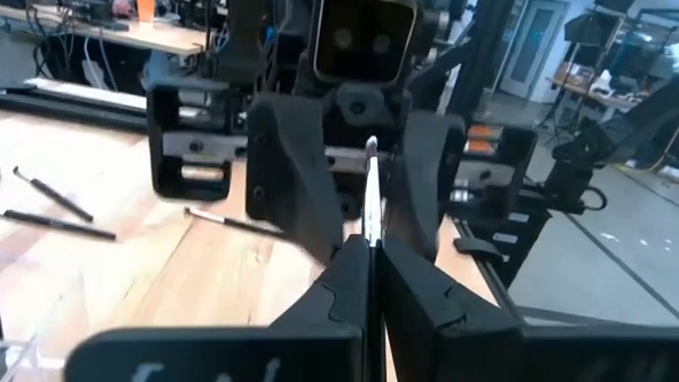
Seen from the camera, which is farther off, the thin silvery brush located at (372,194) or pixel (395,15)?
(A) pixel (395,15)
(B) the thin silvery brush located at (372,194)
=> (A) pixel (395,15)
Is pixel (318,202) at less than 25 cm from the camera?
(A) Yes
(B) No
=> (A) Yes
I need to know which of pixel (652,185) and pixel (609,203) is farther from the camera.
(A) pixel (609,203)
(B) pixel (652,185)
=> (B) pixel (652,185)
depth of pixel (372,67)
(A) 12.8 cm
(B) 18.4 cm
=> (B) 18.4 cm
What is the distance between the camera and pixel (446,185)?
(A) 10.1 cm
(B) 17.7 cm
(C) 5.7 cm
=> (B) 17.7 cm
